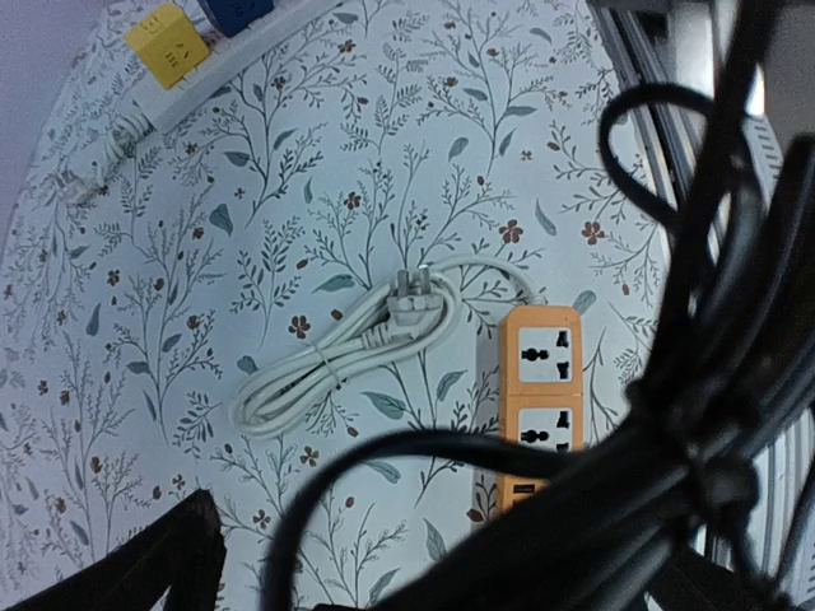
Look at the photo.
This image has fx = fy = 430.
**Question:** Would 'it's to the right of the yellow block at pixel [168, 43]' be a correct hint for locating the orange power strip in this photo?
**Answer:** yes

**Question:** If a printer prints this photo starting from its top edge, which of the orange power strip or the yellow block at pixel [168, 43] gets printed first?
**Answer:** the yellow block

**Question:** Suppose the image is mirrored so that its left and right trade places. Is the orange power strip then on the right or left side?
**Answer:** left

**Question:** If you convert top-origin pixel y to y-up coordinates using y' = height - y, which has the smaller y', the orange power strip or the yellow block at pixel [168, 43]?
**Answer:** the orange power strip

